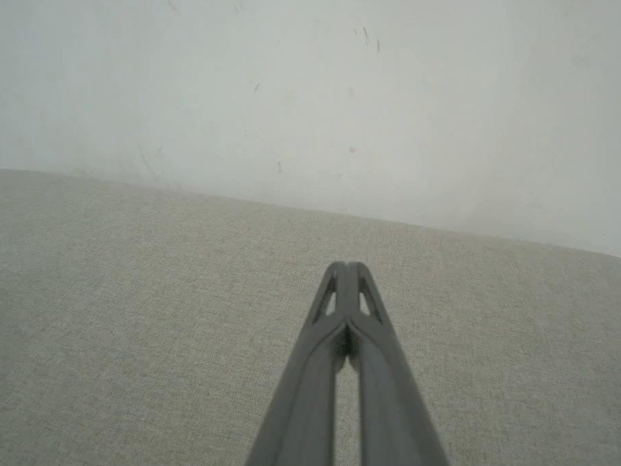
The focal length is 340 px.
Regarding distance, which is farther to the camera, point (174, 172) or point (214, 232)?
point (174, 172)

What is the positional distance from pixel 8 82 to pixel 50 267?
1.779 feet

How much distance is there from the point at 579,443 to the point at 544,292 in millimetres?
159

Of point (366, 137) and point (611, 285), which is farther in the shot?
point (366, 137)

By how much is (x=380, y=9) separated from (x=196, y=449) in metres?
0.50

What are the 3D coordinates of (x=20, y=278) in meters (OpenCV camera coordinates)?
(-0.263, 0.041, 0.326)

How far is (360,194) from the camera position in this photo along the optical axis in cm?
59.1

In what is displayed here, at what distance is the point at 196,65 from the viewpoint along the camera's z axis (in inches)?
21.19

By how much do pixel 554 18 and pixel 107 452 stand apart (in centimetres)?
60.1

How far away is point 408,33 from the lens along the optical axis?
16.97 inches

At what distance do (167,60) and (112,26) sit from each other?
9.5 centimetres

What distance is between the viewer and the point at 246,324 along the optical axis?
11.02 inches

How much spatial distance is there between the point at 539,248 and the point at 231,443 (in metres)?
0.41

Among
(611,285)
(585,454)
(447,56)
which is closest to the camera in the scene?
(585,454)

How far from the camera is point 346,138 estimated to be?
540mm

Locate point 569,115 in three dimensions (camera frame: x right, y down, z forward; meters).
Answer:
(0.363, -0.166, 0.428)

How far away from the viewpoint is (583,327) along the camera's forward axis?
0.28 metres

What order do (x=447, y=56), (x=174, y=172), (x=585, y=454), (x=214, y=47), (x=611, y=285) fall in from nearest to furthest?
1. (x=585, y=454)
2. (x=611, y=285)
3. (x=447, y=56)
4. (x=214, y=47)
5. (x=174, y=172)

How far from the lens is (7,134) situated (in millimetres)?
731

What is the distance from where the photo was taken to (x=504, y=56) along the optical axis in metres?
0.41

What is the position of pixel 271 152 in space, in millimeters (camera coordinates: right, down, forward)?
(-68, -138, 591)

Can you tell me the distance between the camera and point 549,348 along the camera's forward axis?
0.858ft

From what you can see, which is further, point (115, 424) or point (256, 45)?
point (256, 45)
